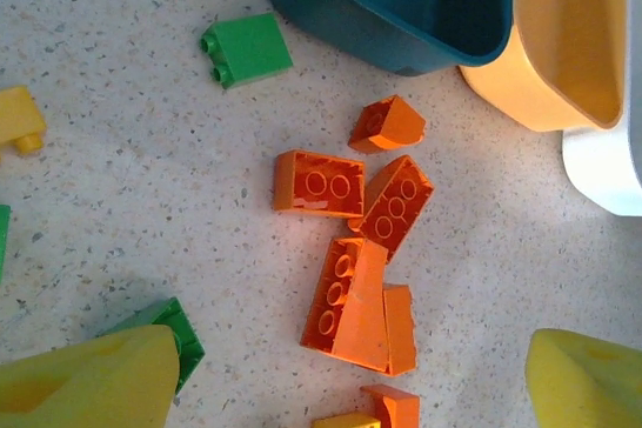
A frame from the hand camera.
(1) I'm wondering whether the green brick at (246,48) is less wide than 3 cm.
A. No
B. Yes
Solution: A. No
